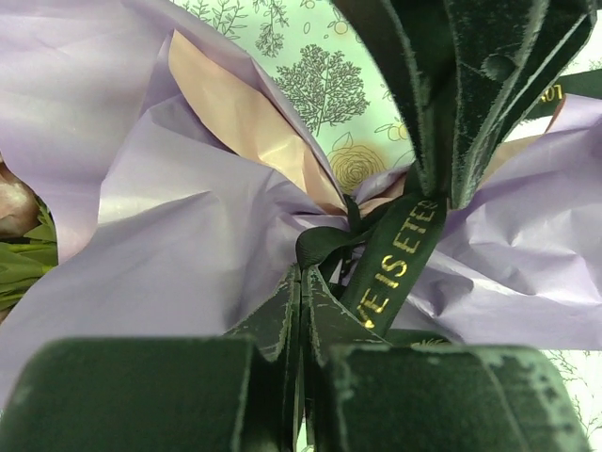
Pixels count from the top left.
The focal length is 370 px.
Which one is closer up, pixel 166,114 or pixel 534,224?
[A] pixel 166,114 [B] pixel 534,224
[A]
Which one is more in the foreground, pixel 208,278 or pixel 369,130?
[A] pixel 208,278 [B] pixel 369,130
[A]
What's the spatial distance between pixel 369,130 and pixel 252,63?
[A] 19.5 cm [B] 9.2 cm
[B]
